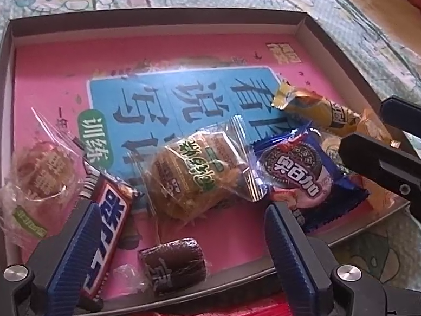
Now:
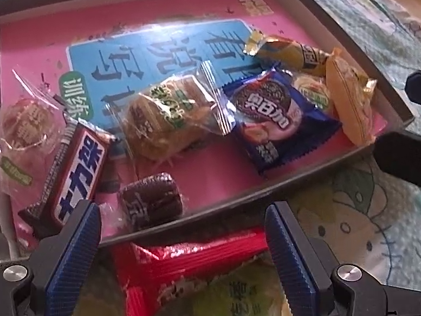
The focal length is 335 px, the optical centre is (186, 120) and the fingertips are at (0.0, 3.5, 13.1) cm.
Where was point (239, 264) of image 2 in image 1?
out of view
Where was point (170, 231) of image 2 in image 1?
[194, 302]
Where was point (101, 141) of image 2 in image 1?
[124, 196]
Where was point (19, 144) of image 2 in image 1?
[36, 195]
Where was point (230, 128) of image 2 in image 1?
[261, 196]
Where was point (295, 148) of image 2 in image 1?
[320, 216]
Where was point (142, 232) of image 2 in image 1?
[165, 302]
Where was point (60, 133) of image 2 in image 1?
[80, 184]
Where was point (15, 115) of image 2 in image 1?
[33, 161]
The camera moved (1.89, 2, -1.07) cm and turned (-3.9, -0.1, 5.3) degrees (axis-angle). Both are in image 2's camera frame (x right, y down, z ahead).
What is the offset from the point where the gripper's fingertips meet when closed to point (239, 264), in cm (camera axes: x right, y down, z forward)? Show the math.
Match in image 1: out of view, so can't triangulate
Depth ≈ 15.2 cm
Right of the camera ≈ 2.6 cm
Down from the camera ≈ 7.0 cm
Offset = (right, down, depth) - fingertips = (2.6, 7.0, 15.2) - (0.0, 3.5, 13.1) = (2.6, 3.5, 2.1) cm
Is that point where the fingertips would close? no
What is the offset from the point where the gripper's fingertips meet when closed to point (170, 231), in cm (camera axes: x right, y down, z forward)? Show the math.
Match in image 1: (194, 302)
Lens distortion: too large to triangulate
Depth ≈ 15.6 cm
Right of the camera ≈ -0.8 cm
Down from the camera ≈ 5.4 cm
Offset = (right, down, depth) - fingertips = (-0.8, 5.4, 15.6) - (0.0, 3.5, 13.1) = (-0.8, 1.9, 2.5) cm
Is that point where the fingertips would close? no
